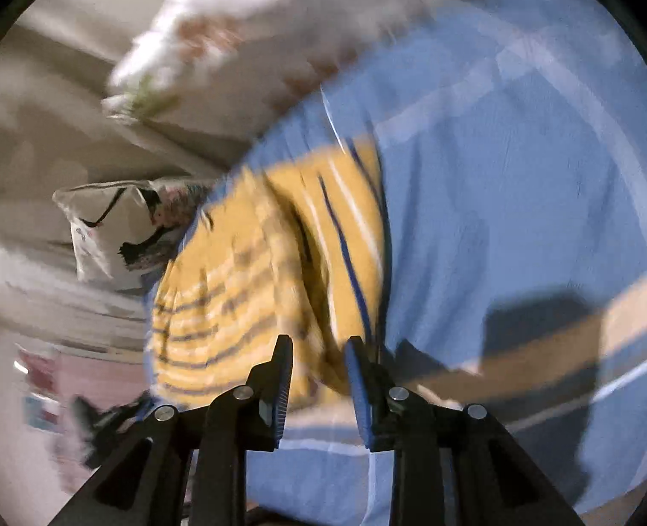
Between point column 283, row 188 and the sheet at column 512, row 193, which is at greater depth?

Point column 283, row 188

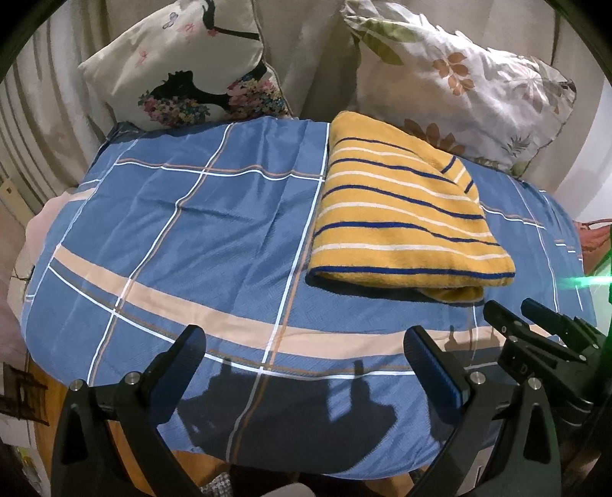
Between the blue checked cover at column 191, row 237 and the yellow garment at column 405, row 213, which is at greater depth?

The blue checked cover

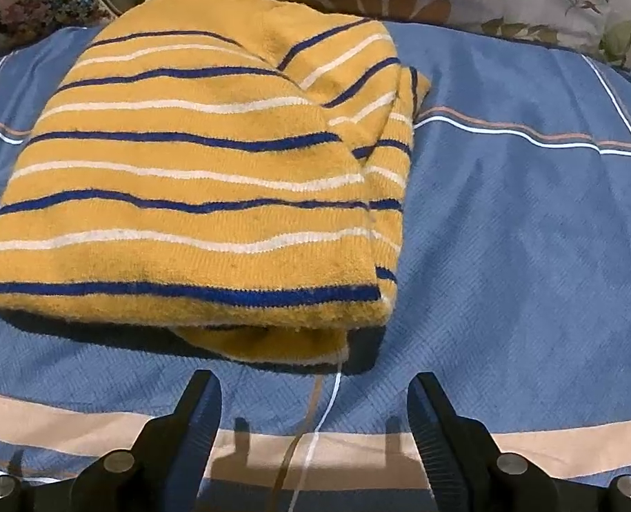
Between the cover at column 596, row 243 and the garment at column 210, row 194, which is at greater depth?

The cover

